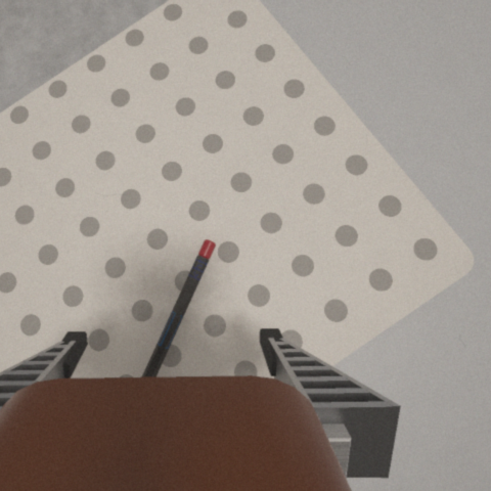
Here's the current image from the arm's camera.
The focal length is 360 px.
Relative to the camera, the pencil sits at a depth of 9.4 inches.
Distance from the fingertips to the surface at x=434, y=205: 7.9 inches.
To bring the tool in line with the surface at x=206, y=21, nudge it right.
Moving straight along its axis, the tool tip reaches the level of the surface at x=206, y=21 after 6.8 inches.
The vertical component of the surface at x=206, y=21's offset from the gripper axis, in the wrist image, is 6.7 inches up.
